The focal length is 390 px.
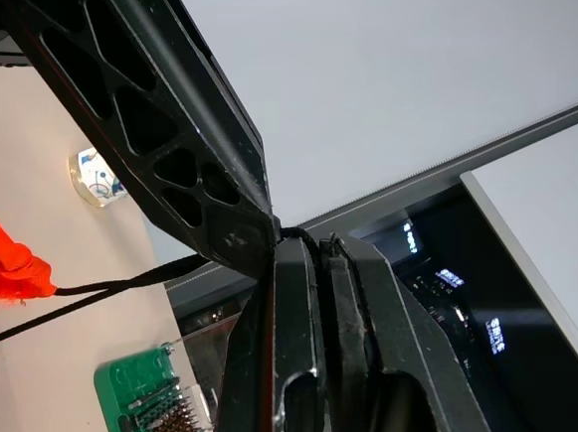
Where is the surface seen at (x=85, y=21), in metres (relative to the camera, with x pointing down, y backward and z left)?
(-0.035, -0.067, 0.036)

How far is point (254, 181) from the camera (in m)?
0.086

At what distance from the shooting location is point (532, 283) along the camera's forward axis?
792 millimetres

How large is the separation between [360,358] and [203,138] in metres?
0.049

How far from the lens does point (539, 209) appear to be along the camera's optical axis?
791mm

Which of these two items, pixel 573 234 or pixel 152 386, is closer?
pixel 152 386

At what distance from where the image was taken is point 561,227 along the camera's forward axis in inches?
30.92

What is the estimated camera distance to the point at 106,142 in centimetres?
7.7

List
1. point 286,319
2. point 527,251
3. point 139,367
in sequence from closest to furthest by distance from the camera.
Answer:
point 286,319, point 139,367, point 527,251

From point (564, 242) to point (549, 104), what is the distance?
11.70 inches

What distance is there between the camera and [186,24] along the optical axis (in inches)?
3.15

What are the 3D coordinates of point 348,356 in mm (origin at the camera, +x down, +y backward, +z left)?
(22, -61, -9)

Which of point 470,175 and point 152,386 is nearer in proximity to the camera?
point 152,386

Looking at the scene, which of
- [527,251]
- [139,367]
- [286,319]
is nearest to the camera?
[286,319]

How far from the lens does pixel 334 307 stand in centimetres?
6.7

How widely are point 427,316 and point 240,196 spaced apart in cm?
4.2

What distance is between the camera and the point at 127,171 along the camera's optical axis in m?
0.080

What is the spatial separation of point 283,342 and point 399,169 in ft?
2.605

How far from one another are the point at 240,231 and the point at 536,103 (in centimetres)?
96.0

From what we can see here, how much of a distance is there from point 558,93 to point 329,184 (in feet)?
1.757

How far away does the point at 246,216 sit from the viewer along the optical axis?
3.33 inches

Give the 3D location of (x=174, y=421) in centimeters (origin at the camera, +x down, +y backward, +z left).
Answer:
(19.8, -37.3, 11.0)
